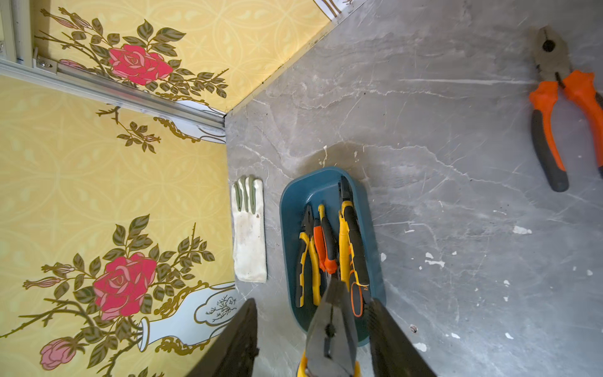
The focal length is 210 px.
Which side of the yellow-and-black pliers at pixel (306,237), right or left as the camera sees it, would you poke so that it slides closer to the orange-and-grey pliers at pixel (551,55)?
left

Swiping the orange-and-grey pliers at pixel (551,55) away from the gripper: right or left, from the camera's view?
right

In a nearest-first ordering of the yellow-and-black pliers at pixel (306,237) and the orange-and-grey pliers at pixel (551,55) by distance from the camera, would placing the orange-and-grey pliers at pixel (551,55) second be correct or wrong?
wrong

If a lamp at the camera lit two equally pale objects, which would get less light, the yellow-and-black pliers at pixel (306,237) or the orange-and-grey pliers at pixel (551,55)?
the yellow-and-black pliers

